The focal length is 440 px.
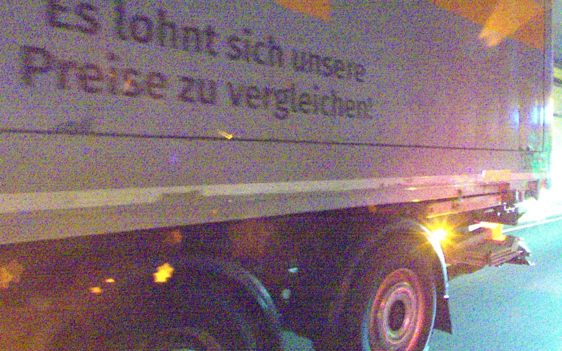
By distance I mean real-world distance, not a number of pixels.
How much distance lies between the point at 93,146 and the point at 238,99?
735mm

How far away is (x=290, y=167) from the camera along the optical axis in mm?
2029

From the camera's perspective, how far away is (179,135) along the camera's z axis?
5.42ft

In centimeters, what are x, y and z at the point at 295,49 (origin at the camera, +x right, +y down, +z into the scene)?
(7, -58, 208)

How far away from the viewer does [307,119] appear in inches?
85.6

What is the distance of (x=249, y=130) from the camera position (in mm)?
1842

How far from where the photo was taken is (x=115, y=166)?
4.84 feet

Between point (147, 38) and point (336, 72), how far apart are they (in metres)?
1.05

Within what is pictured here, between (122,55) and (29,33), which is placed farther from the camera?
(122,55)

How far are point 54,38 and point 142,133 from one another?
39cm

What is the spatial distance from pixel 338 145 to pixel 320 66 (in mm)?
434

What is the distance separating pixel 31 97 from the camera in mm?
1338

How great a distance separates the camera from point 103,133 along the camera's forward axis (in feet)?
4.79

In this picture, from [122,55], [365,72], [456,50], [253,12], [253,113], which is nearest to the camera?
[122,55]

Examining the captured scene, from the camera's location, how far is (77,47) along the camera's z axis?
1428mm

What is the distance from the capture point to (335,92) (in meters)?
2.22

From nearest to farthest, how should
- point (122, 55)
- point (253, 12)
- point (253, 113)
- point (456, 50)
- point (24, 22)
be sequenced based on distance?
point (24, 22)
point (122, 55)
point (253, 12)
point (253, 113)
point (456, 50)

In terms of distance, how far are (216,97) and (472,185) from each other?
7.66 ft

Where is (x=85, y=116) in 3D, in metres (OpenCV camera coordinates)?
(-0.68, -0.20, 1.54)

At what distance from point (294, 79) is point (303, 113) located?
17 cm

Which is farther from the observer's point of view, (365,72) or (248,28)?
(365,72)

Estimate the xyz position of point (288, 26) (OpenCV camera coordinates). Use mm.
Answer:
(35, -655, 1989)

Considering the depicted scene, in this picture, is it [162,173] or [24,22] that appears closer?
[24,22]
